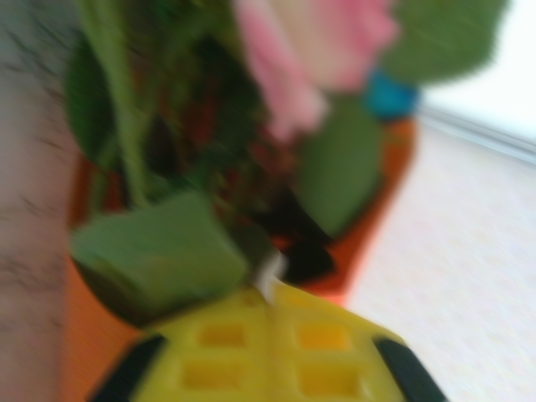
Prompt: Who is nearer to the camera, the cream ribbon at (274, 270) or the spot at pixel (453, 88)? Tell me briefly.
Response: The cream ribbon at (274, 270), it seems.

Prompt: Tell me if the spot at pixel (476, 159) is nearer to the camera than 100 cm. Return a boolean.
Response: true

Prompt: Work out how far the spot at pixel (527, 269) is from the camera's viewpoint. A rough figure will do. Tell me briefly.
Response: About 62 cm from the camera.

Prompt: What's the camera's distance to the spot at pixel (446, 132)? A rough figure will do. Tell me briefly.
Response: About 67 cm from the camera.

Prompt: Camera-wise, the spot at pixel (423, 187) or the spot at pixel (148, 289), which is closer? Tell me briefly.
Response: the spot at pixel (148, 289)

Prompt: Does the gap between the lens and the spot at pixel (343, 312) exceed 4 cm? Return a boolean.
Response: true

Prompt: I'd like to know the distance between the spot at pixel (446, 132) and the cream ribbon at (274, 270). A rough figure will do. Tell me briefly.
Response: Estimated: 70 cm.

